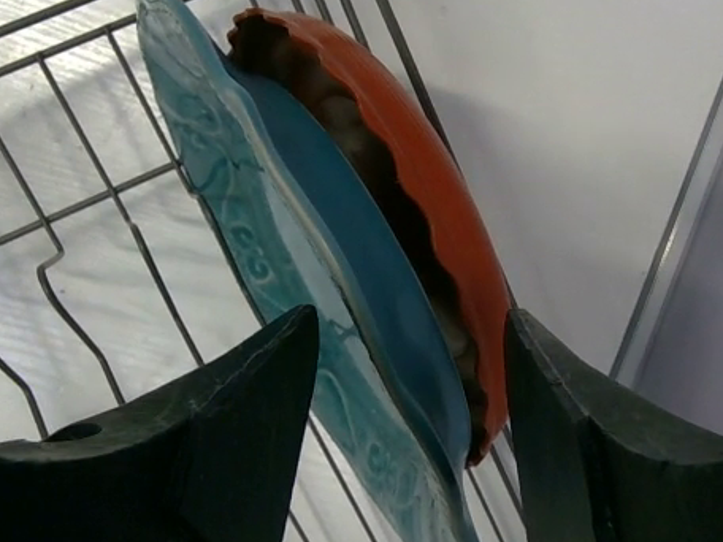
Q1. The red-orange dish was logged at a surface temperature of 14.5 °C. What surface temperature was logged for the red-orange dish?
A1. The logged surface temperature was 14.5 °C.

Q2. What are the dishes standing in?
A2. They are standing in a metal wire rack.

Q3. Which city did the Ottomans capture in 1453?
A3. The Ottomans captured Constantinople in 1453.

Q4. Is it the spot at (x=631, y=62) or the red-orange plate near (x=443, y=208) that's closer to the camera?
A4. The red-orange plate near (x=443, y=208)

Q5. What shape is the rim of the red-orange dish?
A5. Its rim is wavy, like a scalloped edge.

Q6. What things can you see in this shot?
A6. I can see a patterned teal dish, a plain blue dish, a red-orange dish with a wavy rim, a wire rack and two black gripper fingers.

